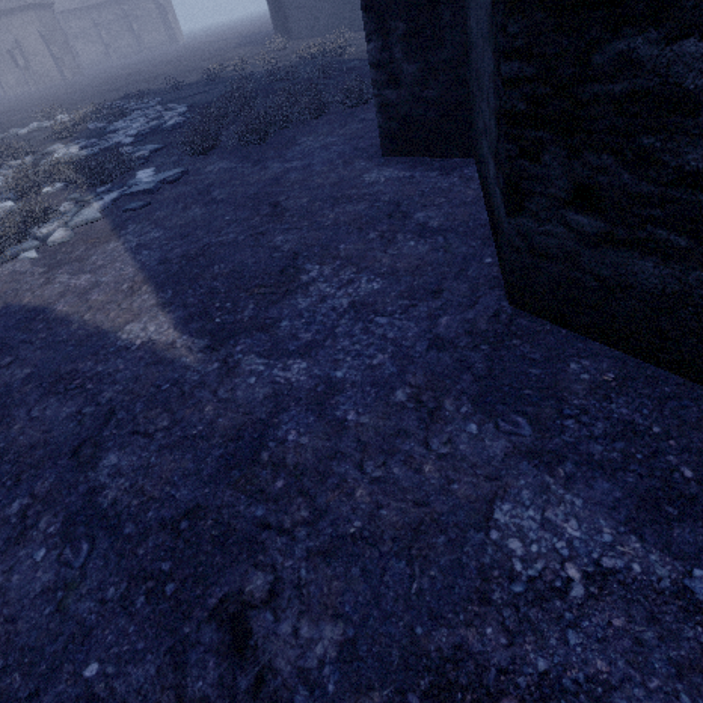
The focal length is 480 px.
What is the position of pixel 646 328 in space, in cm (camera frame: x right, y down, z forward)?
(148, -12, 245)

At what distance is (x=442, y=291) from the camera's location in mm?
3478

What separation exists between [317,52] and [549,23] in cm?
1694

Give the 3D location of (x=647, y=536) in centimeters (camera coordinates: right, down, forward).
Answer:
(113, 70, 189)

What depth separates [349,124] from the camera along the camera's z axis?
802 cm

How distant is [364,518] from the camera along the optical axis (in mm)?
2202

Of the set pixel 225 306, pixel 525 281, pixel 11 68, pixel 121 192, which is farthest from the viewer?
pixel 11 68

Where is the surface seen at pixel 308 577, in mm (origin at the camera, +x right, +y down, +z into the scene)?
(-180, 929, 2045)

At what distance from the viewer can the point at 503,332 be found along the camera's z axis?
9.81ft

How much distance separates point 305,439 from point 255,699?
1.17 meters

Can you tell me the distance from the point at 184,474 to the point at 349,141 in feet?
19.8

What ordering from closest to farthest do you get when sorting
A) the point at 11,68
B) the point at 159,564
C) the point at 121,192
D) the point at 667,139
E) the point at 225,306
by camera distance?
1. the point at 667,139
2. the point at 159,564
3. the point at 225,306
4. the point at 121,192
5. the point at 11,68

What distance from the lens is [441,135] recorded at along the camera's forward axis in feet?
18.2

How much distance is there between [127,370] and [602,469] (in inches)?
122

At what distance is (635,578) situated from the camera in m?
1.79

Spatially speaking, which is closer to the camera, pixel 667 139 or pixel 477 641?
pixel 477 641

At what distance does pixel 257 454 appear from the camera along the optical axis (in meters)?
2.63

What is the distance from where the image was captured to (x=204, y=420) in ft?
9.64

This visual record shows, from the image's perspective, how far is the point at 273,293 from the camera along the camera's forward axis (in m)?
3.98

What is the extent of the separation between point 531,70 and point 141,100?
745 inches

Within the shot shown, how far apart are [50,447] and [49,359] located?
117 centimetres

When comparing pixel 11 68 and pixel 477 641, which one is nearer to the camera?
pixel 477 641

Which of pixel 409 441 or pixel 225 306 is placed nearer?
pixel 409 441
